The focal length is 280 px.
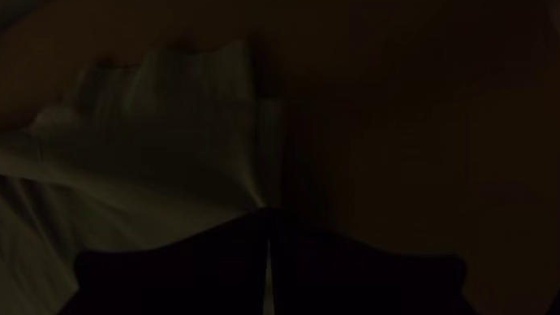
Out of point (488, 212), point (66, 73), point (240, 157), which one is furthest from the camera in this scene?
point (66, 73)

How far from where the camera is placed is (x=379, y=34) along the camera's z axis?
187 millimetres

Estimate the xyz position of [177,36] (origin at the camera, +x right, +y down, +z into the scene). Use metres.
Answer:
(-0.081, -0.095, 0.196)

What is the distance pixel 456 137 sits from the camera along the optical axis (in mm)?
180

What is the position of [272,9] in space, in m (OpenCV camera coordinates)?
(-0.005, -0.114, 0.193)

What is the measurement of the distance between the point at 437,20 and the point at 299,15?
0.384 ft

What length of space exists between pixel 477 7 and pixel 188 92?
0.263m

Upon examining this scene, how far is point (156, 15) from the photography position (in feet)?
0.652

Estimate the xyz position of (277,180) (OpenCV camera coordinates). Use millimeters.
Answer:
(-1, 14, 165)

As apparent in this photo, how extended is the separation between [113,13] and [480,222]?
36.8 centimetres

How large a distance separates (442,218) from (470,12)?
183 millimetres

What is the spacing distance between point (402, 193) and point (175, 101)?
161mm

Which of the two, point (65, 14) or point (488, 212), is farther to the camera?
point (65, 14)

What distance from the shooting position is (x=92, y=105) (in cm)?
16.5

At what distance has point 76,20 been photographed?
205mm

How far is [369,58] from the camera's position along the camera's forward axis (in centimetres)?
18.7

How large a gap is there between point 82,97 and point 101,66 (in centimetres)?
4.3

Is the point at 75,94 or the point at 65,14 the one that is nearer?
the point at 75,94

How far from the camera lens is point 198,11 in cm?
19.6

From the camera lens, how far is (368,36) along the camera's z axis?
0.187 metres

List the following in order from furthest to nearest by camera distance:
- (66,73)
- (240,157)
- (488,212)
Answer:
(66,73) → (488,212) → (240,157)

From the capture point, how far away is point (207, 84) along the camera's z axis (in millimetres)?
163

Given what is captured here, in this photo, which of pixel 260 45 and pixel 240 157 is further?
pixel 260 45
